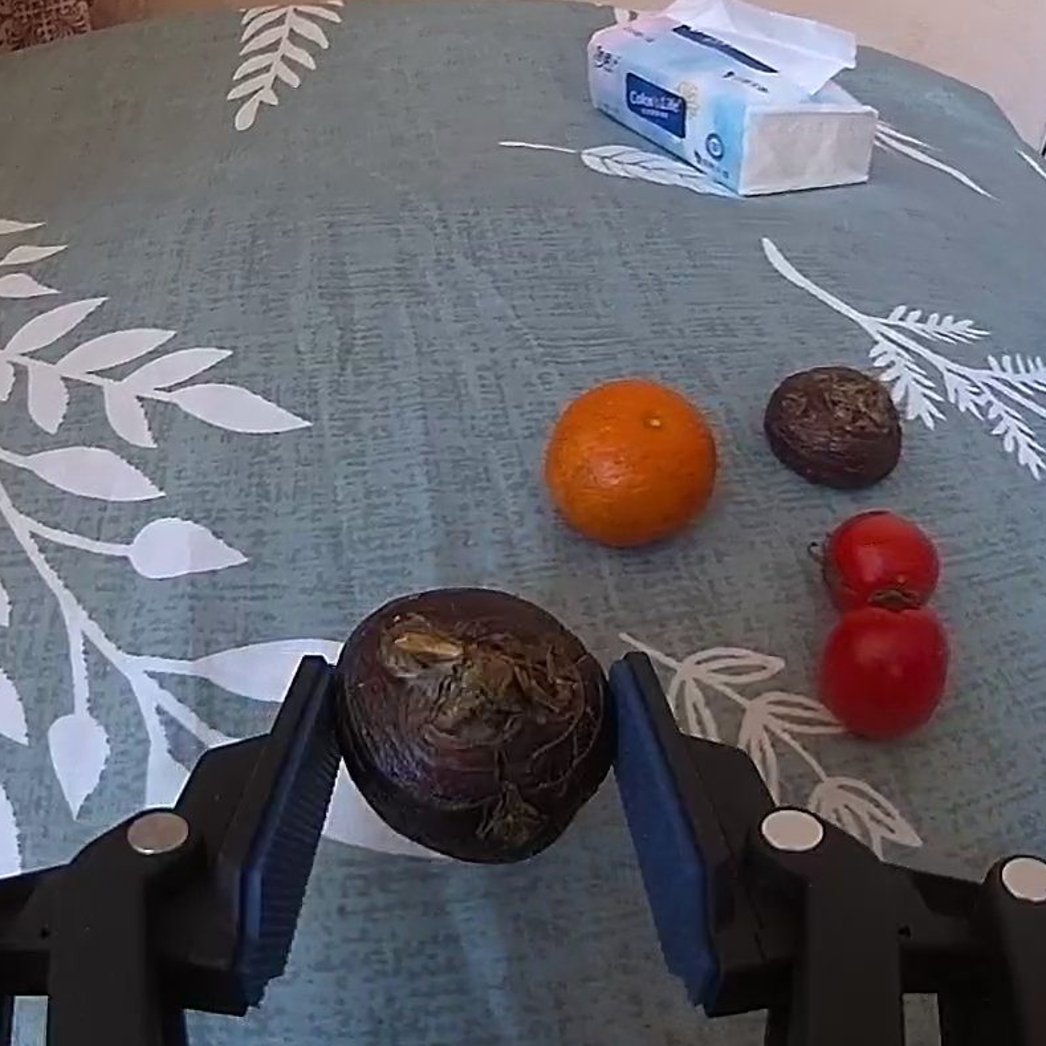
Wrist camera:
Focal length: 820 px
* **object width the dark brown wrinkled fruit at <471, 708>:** 3.9 centimeters
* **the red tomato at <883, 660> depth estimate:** 14.6 centimeters
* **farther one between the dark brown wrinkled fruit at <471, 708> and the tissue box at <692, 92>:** The tissue box
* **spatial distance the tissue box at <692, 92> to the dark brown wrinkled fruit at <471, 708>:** 31.7 centimeters
